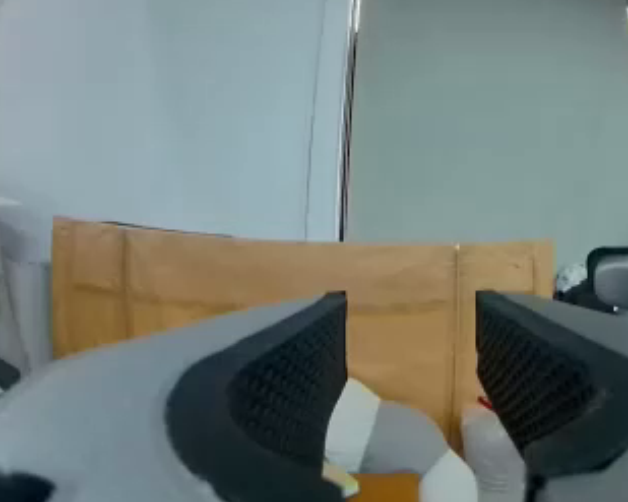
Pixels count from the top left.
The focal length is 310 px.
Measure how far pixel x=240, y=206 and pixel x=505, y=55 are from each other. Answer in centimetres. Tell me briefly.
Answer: Between pixel x=240, y=206 and pixel x=505, y=55, the distance is 131.5 cm.
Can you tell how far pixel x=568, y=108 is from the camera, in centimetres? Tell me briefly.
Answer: From where the picture was taken, pixel x=568, y=108 is about 99.9 cm away.
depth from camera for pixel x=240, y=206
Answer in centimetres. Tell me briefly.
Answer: Pixel x=240, y=206 is at a depth of 114.0 cm.
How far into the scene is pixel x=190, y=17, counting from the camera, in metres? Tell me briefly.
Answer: The estimated depth of pixel x=190, y=17 from the camera is 1.042 m.
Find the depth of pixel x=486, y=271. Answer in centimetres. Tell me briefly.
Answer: The distance between the lens and pixel x=486, y=271 is 100.1 cm.
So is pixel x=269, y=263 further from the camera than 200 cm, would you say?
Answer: no
